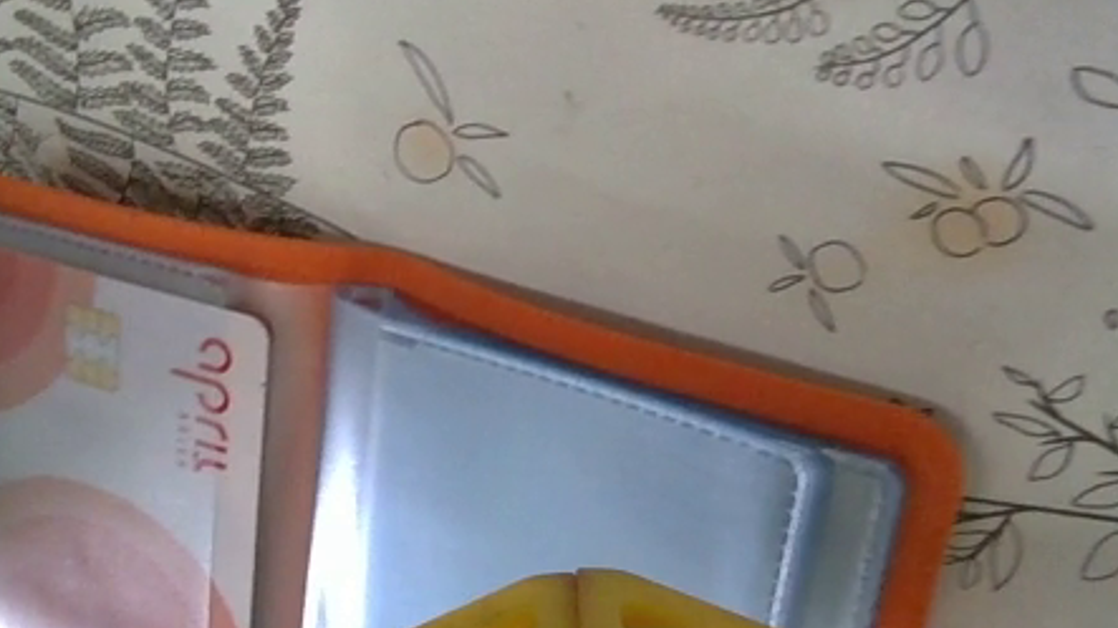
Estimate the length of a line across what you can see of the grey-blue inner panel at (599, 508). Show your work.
Actual span ~ 7.1 cm
Edge pixels: (320, 481), (895, 537)
Span in the image = sqrt((895 - 320)**2 + (537 - 481)**2) = 578 px
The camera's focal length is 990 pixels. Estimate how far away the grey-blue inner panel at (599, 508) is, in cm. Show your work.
Distance from the camera = focal length * actual span / span in the image = 990 * 7.1 / 578 = 12.2 cm
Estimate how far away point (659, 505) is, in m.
0.111
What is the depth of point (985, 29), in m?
0.095
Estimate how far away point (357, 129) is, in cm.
12.8
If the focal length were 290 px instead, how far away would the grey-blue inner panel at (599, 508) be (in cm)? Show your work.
Distance from the camera = focal length * actual span / span in the image = 290 * 7.1 / 578 = 3.6 cm
